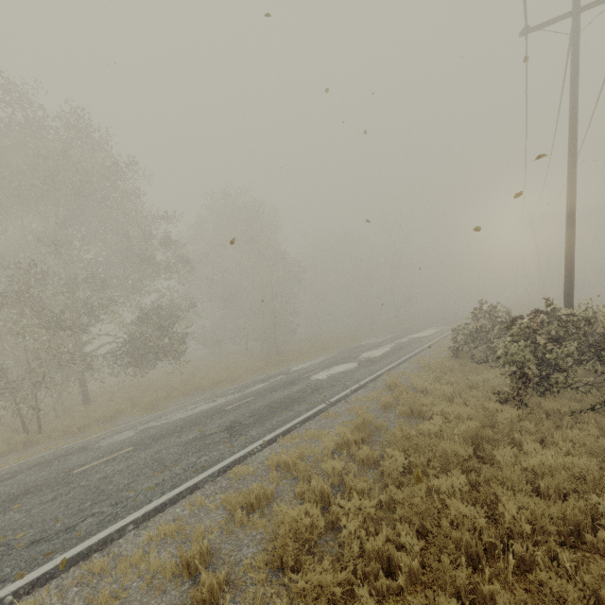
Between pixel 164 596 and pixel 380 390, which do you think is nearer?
pixel 164 596

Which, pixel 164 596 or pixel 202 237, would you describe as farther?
pixel 202 237

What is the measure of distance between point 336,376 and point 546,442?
9161 mm

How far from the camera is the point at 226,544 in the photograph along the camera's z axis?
4.98 meters

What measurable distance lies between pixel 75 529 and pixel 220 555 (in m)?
3.13

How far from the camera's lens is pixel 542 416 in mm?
7402

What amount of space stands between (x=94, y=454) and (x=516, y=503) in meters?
10.8

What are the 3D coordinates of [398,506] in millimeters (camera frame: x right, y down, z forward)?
(1627, 3454, 5129)

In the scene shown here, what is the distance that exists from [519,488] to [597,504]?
952mm

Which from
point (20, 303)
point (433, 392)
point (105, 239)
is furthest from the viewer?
point (105, 239)

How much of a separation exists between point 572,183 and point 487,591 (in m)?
11.8

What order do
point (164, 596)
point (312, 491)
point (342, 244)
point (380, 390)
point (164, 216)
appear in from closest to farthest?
point (164, 596), point (312, 491), point (380, 390), point (164, 216), point (342, 244)

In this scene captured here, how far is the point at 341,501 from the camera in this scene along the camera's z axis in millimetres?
4895

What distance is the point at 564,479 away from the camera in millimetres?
4984

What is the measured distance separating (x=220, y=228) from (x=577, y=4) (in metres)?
26.5

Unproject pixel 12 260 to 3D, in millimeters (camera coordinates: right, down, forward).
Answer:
(-13327, -1935, 13914)

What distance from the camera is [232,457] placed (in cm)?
784

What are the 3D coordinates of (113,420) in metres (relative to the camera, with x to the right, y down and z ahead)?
(-8.83, 5.51, 14.16)

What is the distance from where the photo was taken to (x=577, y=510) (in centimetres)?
419

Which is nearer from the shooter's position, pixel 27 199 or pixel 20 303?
pixel 20 303

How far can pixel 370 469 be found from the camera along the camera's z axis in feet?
21.6

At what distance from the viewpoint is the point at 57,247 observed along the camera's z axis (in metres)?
13.8

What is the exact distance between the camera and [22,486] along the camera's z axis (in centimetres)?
775
